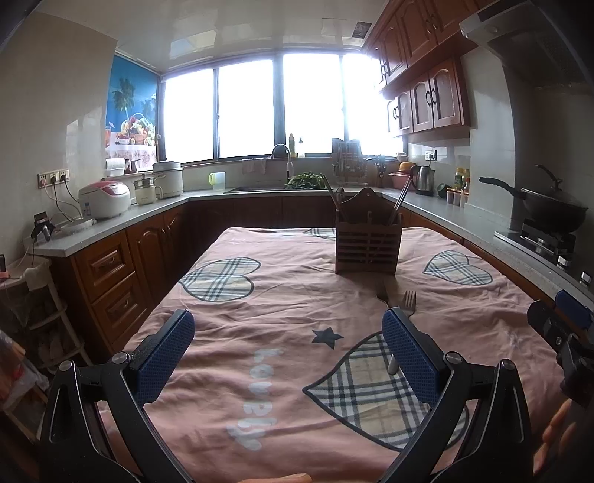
Estimate the camera's range to the forks at (x=408, y=306). Answer in feet. Return JSON. -> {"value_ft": 1.2}
How far away does the spot at pixel (x=294, y=136) sit from the point where this was shot, in feet? Return JSON. -> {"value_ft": 6.4}
What's the distance to the spot at pixel (x=384, y=148) from the camera position, in feet? Return JSON. -> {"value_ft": 6.6}
Guess how far the spot at pixel (x=117, y=335) is from the lens. Answer in feet. Return JSON. -> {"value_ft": 2.7}
From the camera's point of view, which is nearer: the spot at pixel (x=158, y=282) or the spot at pixel (x=227, y=129)? Return JSON. -> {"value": "spot at pixel (x=158, y=282)"}
Work out how far the spot at pixel (x=320, y=268) is from the camera's viewpoint. Answer in feet. Return JSON. -> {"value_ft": 1.7}
I want to know how far the spot at pixel (x=237, y=213) is from the camera. Answer in feet. Return JSON. -> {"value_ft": 5.3}
